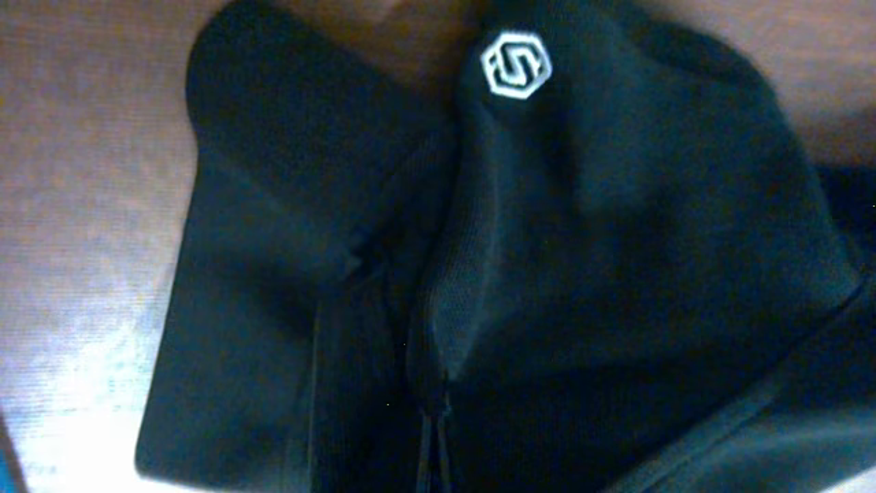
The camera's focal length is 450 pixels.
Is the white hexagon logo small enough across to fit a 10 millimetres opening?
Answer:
nope
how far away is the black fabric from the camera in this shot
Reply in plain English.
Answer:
The camera's distance to the black fabric comes out to 170 millimetres.
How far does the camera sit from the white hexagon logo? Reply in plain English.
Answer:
From the viewpoint of this photo, the white hexagon logo is 139 millimetres away.
